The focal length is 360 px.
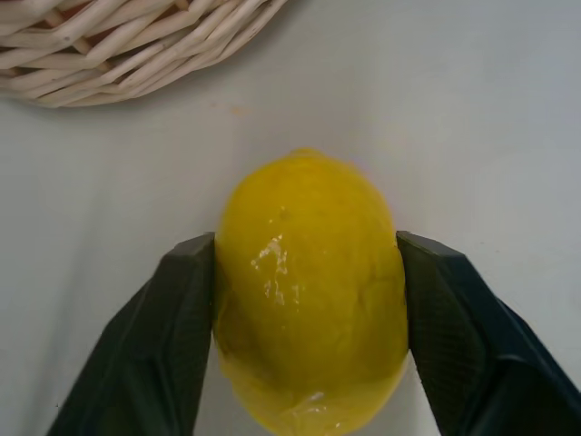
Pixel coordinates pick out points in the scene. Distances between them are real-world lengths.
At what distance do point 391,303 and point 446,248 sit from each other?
0.02 m

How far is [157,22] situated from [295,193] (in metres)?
0.08

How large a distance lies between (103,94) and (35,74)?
22mm

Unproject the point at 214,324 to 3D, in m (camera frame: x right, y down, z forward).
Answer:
(-0.017, 0.025, 0.082)

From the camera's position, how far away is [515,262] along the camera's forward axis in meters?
0.12

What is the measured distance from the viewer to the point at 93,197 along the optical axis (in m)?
0.15

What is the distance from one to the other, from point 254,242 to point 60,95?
0.11m

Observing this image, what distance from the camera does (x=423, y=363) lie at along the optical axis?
0.240 ft

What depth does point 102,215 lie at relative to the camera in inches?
5.64

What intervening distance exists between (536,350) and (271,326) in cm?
4.7

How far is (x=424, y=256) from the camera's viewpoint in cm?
7.3

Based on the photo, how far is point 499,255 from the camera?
117mm

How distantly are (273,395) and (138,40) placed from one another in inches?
4.39

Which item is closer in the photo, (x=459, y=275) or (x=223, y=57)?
(x=459, y=275)

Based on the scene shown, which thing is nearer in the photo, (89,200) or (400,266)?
(400,266)

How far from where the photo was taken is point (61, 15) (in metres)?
0.10

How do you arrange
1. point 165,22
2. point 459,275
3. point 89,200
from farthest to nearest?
1. point 89,200
2. point 165,22
3. point 459,275

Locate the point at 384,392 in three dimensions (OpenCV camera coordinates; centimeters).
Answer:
(2.1, 3.9, 7.8)

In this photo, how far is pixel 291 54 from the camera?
0.16 meters

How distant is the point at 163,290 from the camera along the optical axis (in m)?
0.06

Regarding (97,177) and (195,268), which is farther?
(97,177)

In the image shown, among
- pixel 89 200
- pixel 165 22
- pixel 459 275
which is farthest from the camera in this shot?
pixel 89 200

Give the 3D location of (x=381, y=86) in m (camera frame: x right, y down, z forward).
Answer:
(0.038, -0.054, 0.147)
